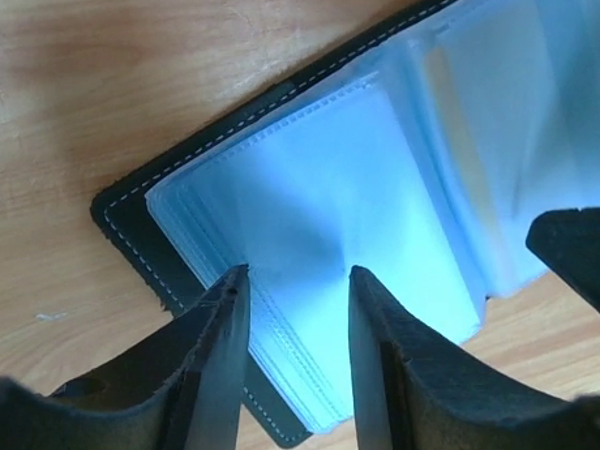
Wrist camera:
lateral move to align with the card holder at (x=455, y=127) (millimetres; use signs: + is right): 43
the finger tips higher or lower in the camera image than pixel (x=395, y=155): lower
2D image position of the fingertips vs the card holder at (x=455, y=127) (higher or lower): lower
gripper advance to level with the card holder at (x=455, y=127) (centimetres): 3
